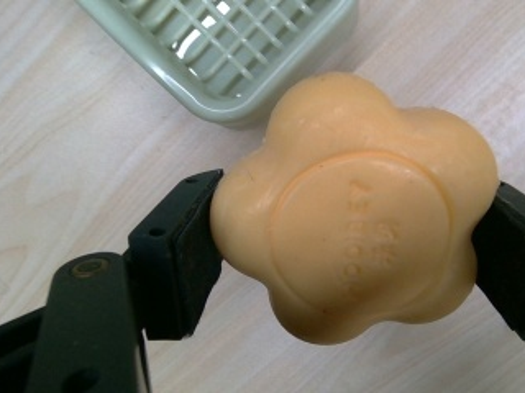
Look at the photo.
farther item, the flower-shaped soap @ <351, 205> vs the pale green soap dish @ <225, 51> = pale green soap dish
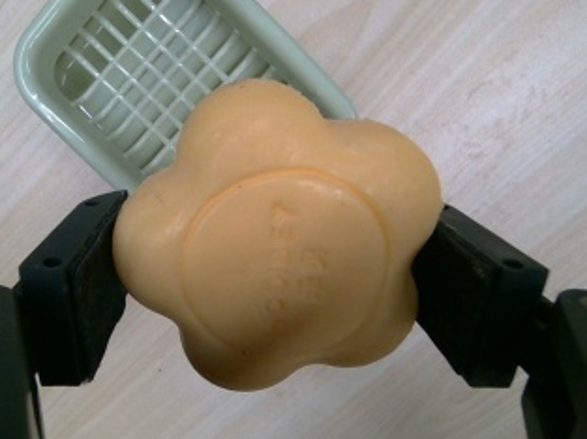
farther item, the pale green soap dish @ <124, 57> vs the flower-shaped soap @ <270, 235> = pale green soap dish
